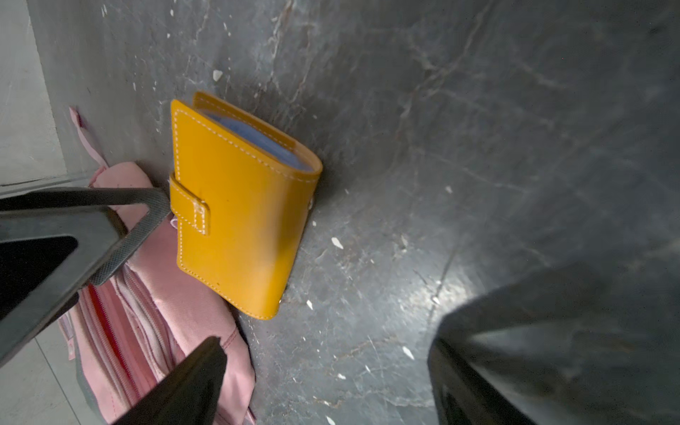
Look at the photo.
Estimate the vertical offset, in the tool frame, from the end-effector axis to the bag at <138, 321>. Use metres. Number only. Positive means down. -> 0.068
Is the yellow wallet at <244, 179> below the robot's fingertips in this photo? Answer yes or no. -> No.
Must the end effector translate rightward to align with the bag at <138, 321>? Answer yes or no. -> No.
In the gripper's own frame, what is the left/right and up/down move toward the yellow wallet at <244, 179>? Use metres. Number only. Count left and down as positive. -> [0.033, -0.054]
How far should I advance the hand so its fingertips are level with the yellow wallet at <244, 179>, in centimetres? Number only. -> 3.5
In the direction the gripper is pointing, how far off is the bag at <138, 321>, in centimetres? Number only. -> 7.1
